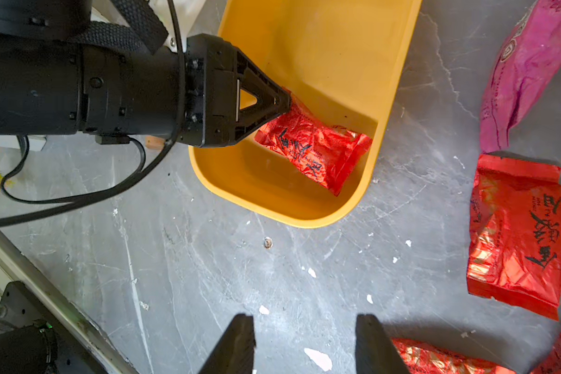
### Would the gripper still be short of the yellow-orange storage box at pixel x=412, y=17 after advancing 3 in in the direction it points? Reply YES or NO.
YES

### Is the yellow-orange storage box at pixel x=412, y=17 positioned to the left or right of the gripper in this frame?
right

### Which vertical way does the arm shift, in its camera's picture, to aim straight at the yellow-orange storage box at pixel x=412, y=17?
up

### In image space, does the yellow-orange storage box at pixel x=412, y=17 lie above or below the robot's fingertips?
above

